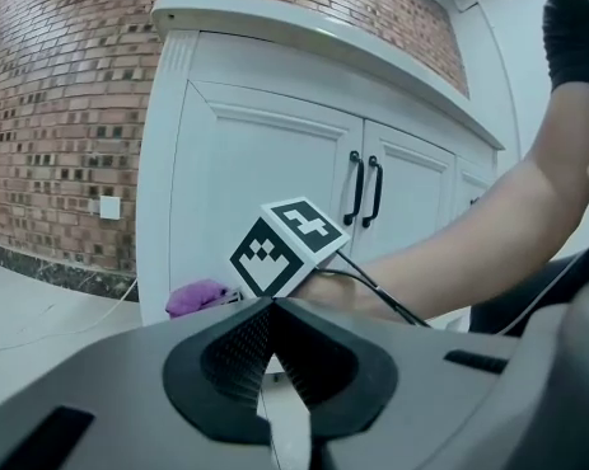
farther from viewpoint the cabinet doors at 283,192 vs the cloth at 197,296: The cabinet doors
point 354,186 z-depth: 30.6 cm
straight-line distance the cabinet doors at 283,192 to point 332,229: 12.6 cm
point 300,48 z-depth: 22.2 cm
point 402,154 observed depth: 32.7 cm
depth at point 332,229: 17.5 cm
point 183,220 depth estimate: 23.5 cm
